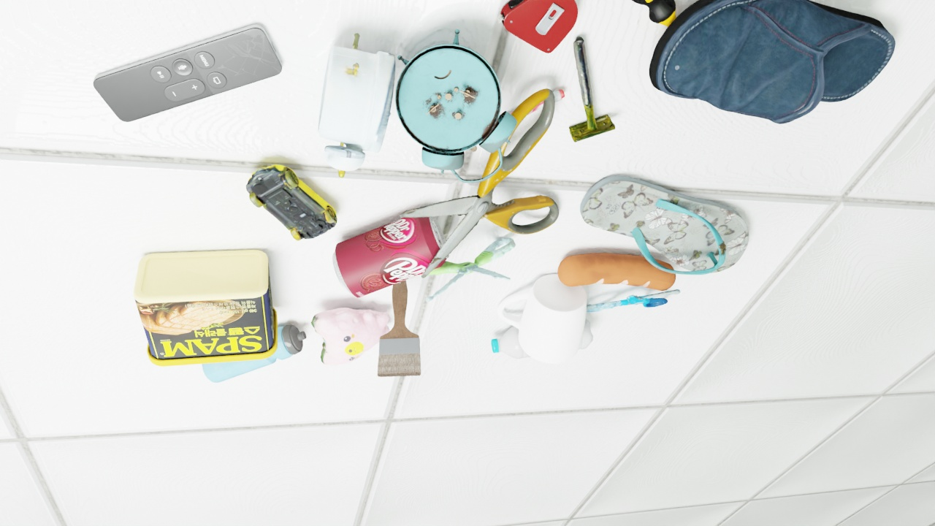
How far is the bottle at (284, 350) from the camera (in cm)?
82.0
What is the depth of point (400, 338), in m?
0.737
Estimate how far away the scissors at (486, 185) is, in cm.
67.5
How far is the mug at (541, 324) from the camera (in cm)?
85.2
